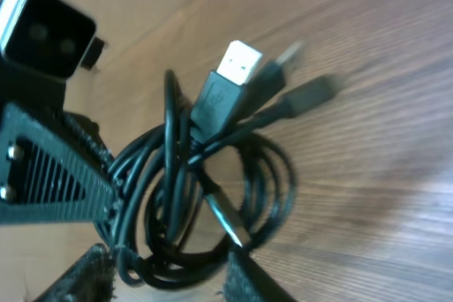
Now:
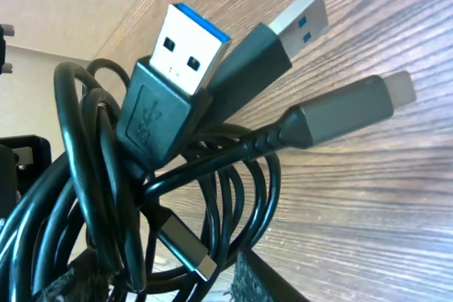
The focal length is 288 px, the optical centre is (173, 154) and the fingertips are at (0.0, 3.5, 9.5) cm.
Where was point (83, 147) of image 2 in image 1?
[175, 119]
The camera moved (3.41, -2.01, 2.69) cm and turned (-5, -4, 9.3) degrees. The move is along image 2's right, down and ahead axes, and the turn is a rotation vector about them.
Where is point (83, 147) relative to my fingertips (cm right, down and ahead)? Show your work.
Match in image 1: (175, 119)
Lens distortion: small
With the camera's turn undone = (175, 119) rotated by (5, 4, -9.3) degrees = (187, 92)
Shift in x = 187 − 83 = 104 px
Pixels from centre = 187 − 173 = 14 px
Depth = (focal length × move right − pixels from centre × move ahead) / shift = (288 × 3.41 − 14 × 2.69) / 104 = (982.08 − 37.66) / 104 = 944.42 / 104 = 9.1 cm
Right of the camera = (x − centre x) × depth / focal length = (83 − 173) × 9.1 / 288 = -2.8 cm
Down from the camera = (y − centre y) × depth / focal length = (147 − 154) × 9.1 / 288 = -0.2 cm
Offset = (right, down, depth) − fingertips = (-2.8, -0.2, 9.1) − (0.0, 3.5, 9.5) = (-2.8, -3.7, -0.4) cm
Would closing now pinch that exact spot? no
